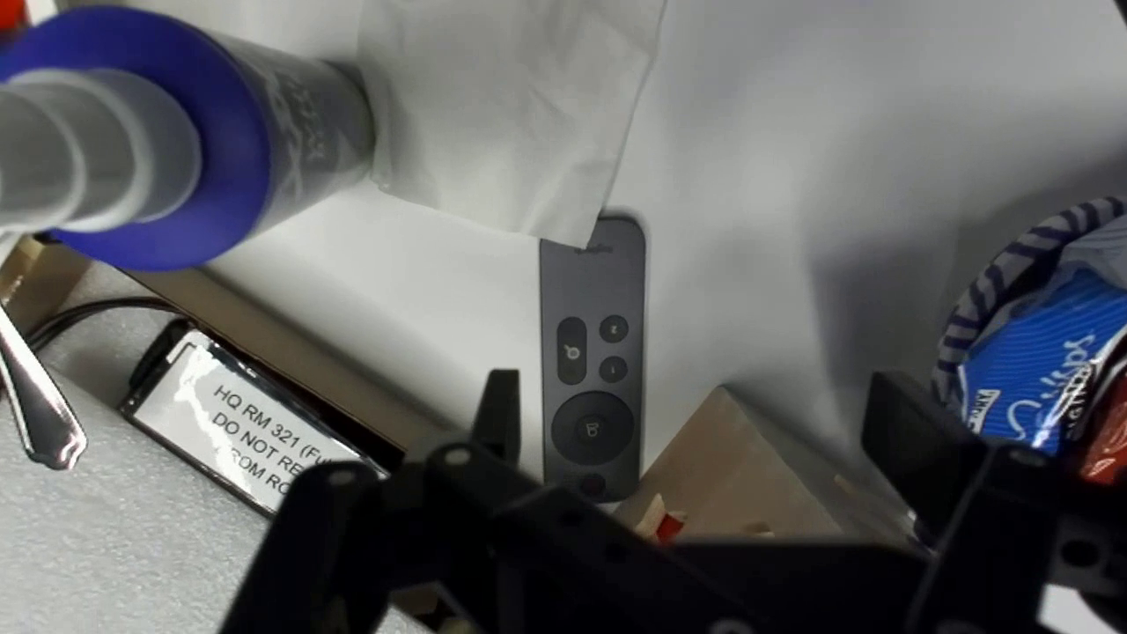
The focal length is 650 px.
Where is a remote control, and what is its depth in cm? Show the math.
Pixel: (591, 352)
Opposite edges: (541, 359), (644, 359)
Size in the image = 644 - 541 = 103 px
True size ≈ 4.6 cm
Distance from the camera = focal length × true size / size in the image = 650 × 4.6 / 103 = 29.0 cm
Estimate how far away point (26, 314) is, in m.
0.236
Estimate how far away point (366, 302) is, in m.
0.277
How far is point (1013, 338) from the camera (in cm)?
20.8
